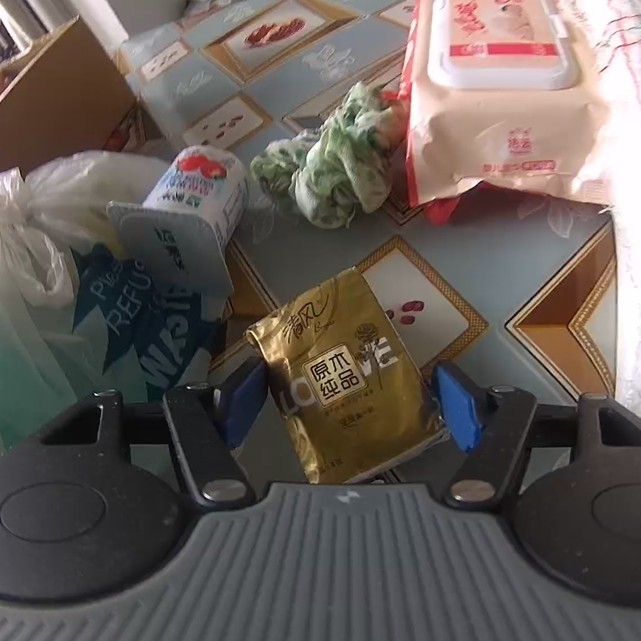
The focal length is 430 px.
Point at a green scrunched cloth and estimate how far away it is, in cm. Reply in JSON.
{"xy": [328, 173], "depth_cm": 19.9}
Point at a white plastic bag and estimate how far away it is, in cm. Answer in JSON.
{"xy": [34, 317], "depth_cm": 15.1}
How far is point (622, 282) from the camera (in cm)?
15.7
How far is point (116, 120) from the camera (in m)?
0.36
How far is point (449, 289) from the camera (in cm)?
19.4
